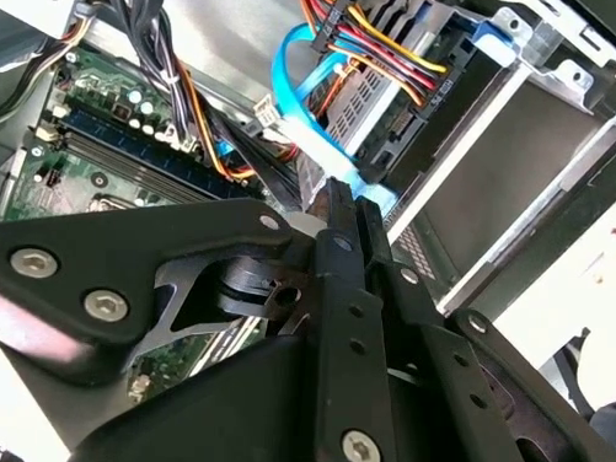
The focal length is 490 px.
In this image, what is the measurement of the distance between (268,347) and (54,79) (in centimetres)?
29.6

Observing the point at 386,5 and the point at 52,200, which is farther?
the point at 52,200

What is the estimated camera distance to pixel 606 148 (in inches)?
7.71

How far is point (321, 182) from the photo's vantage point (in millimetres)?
246

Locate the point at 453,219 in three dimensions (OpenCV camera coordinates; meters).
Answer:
(0.089, -0.007, 0.298)

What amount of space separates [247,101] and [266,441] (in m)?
0.302

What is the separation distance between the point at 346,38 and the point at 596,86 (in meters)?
0.100

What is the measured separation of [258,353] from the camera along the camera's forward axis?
84mm

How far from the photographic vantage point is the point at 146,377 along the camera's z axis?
425 millimetres

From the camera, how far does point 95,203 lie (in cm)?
35.7

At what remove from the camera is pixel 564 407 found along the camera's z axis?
0.102m

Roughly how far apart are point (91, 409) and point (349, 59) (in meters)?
0.222

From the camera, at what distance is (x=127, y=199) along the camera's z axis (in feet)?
1.173

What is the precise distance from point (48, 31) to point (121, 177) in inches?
7.41

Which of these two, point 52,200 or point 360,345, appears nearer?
point 360,345

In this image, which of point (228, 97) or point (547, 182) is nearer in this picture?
point (547, 182)

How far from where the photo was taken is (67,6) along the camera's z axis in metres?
0.162

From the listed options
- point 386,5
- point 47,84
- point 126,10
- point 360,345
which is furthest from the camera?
point 47,84

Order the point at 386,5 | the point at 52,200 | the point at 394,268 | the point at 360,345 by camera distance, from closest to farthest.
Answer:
the point at 360,345 < the point at 394,268 < the point at 386,5 < the point at 52,200

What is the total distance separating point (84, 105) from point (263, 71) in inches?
4.75

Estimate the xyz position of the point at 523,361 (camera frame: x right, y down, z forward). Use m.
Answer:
(0.050, 0.030, 0.112)

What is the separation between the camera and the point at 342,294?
0.100 metres

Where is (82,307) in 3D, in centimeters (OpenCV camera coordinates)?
(-3.3, 1.1, 7.0)
